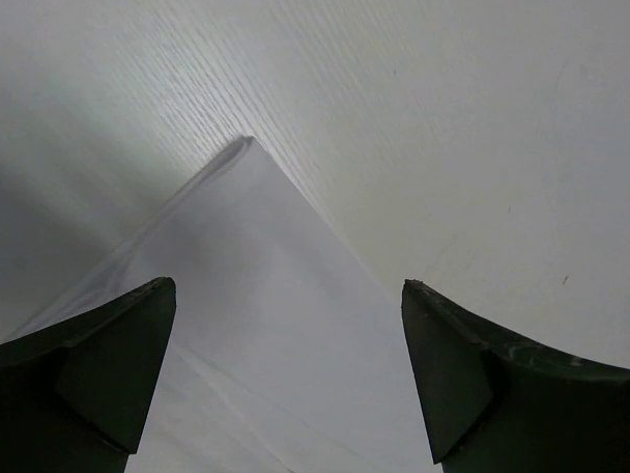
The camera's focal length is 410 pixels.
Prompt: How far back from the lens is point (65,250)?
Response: roughly 20.9cm

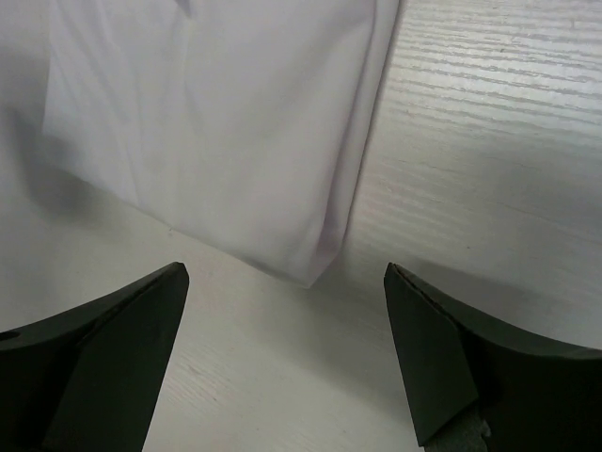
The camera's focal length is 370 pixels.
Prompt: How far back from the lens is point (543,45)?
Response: roughly 12.9cm

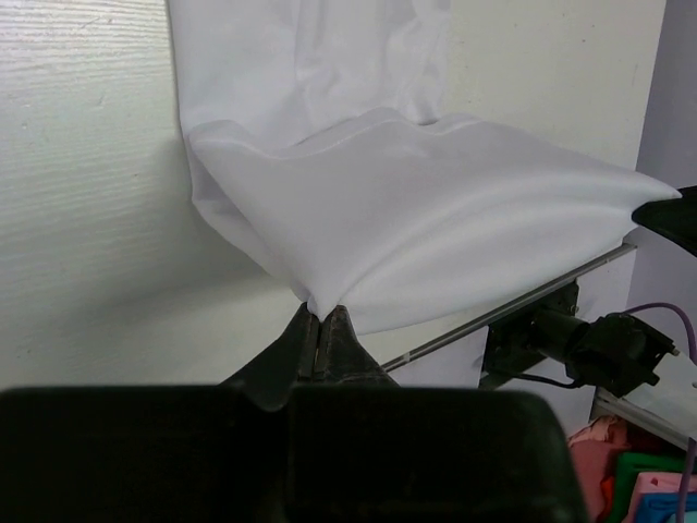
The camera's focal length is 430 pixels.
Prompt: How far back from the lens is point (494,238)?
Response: roughly 19.2cm

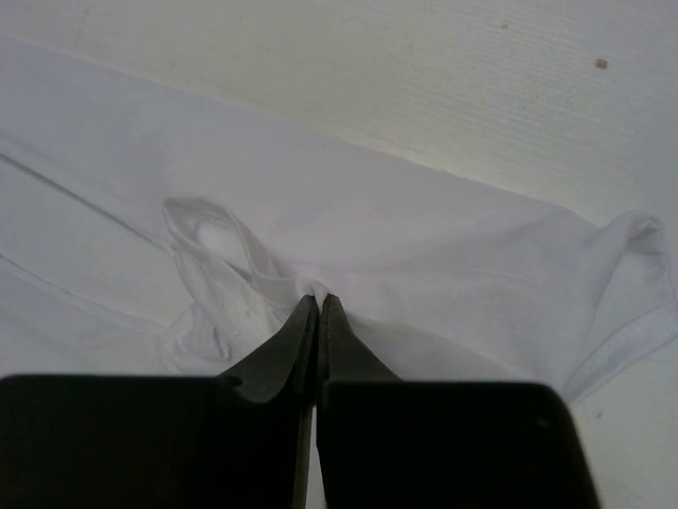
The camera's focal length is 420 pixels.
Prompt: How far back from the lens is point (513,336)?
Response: roughly 20.5cm

